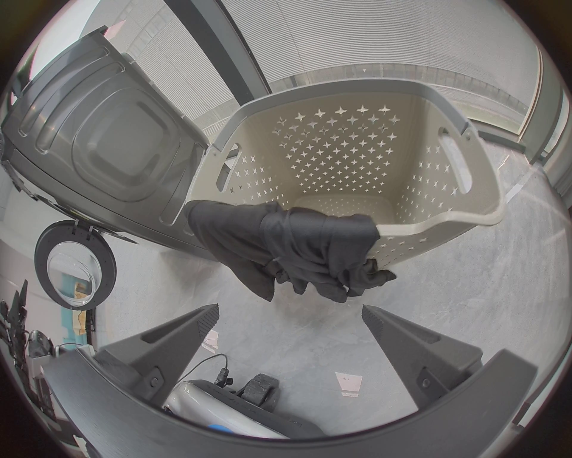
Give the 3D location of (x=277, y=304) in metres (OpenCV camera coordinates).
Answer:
(-0.027, 0.233, 0.444)

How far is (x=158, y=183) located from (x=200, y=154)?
193 mm

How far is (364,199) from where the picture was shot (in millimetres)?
457

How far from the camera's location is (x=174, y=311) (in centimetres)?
58.2

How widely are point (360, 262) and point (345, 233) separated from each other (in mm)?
49

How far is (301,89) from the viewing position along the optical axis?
0.21 meters

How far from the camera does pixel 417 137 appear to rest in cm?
20.5

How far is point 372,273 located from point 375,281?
1.1 cm

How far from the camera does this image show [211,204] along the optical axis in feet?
0.54

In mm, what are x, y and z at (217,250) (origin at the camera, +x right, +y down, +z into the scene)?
(-89, 28, 189)

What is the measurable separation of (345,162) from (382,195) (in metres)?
0.17

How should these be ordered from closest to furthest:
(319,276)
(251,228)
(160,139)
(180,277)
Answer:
(251,228)
(319,276)
(160,139)
(180,277)

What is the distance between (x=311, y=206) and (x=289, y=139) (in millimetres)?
248

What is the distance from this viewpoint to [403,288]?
1.103 feet

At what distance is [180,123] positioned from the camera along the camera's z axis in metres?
0.37

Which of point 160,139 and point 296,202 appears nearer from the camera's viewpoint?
point 160,139

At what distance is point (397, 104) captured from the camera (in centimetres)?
18.6

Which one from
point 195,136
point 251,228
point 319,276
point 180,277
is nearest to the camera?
point 251,228

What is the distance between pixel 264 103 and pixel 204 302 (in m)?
0.67

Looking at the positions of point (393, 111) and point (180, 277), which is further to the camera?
point (180, 277)

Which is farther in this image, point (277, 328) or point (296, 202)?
point (296, 202)

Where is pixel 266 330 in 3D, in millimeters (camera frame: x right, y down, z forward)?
(-62, 315, 426)

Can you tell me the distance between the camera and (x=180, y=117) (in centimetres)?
36.5
